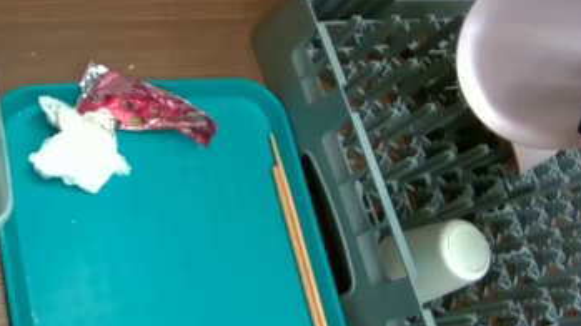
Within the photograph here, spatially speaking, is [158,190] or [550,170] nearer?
[158,190]

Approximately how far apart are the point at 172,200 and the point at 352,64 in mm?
280

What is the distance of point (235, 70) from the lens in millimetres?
608

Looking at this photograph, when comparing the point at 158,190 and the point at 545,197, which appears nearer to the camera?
the point at 158,190

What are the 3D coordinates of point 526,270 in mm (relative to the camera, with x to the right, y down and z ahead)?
(279, 130, 684)

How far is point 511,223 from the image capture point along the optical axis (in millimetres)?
693

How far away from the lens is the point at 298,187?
1.885 ft

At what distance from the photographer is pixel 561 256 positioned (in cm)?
71.7

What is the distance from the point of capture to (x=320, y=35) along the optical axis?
544mm

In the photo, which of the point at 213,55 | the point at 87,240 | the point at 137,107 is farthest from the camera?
the point at 213,55

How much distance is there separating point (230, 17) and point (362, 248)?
302mm

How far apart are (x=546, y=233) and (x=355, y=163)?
0.321 m

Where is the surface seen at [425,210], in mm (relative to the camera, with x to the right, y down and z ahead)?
(149, 55, 638)

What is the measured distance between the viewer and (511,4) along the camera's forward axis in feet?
1.909

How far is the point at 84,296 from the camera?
1.419 ft

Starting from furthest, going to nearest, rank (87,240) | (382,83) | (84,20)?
(382,83) > (84,20) > (87,240)

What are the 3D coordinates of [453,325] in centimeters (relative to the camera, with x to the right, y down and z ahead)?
(17.3, 17.5, 59.7)

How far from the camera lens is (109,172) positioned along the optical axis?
0.468m

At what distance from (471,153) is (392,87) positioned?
0.408 feet

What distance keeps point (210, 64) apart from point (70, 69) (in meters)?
0.152

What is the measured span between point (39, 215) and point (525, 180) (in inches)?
23.15

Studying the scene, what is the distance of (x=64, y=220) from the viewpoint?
44.8cm
